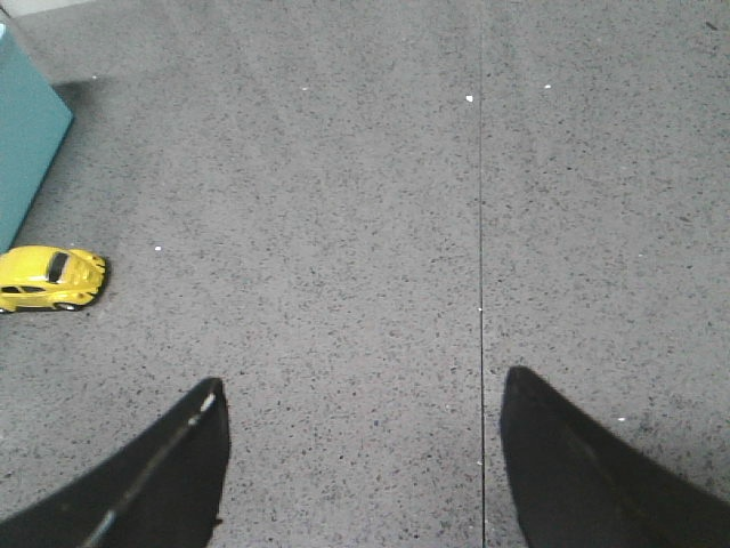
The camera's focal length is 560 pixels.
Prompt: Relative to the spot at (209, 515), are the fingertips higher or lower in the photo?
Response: In the photo, the fingertips appear higher than the spot at (209, 515).

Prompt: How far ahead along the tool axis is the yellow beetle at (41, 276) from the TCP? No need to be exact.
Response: The along-axis distance from the fingertips to the yellow beetle at (41, 276) works out to 293 mm.

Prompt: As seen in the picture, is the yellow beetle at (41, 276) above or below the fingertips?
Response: The yellow beetle at (41, 276) appears above the fingertips in the picture.

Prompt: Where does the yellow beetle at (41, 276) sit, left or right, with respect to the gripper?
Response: The yellow beetle at (41, 276) lies to the gripper's left.

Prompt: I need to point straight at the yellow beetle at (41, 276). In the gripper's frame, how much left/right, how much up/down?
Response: The in-plane displacement from the gripper axis to the yellow beetle at (41, 276) amounts to 244 mm left and 89 mm down.

